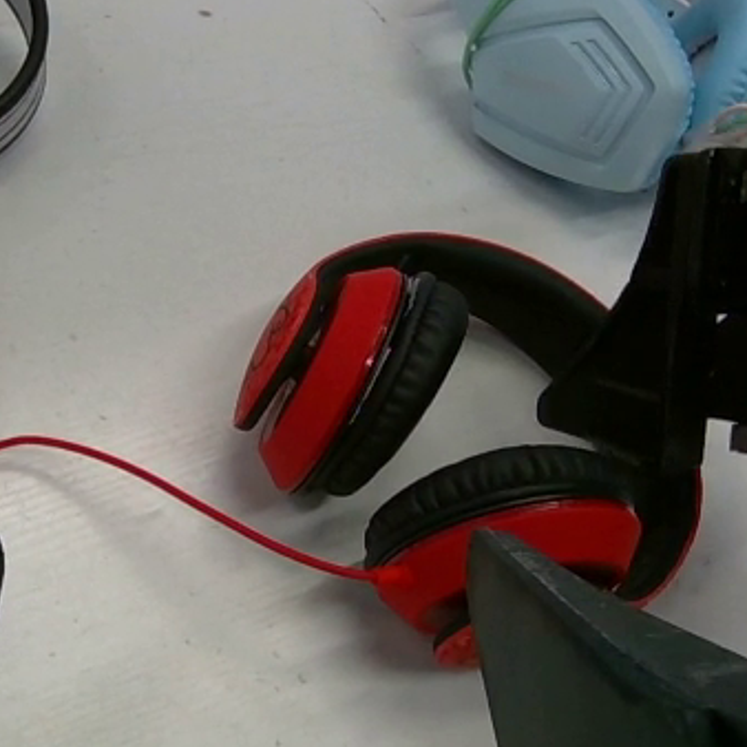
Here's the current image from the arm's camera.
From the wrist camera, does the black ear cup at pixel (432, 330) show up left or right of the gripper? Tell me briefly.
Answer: Right, no doubt.
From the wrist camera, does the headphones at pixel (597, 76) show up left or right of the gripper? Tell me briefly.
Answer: Right, no doubt.
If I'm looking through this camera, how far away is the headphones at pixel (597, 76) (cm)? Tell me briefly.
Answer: I'd say 41.1 centimeters.
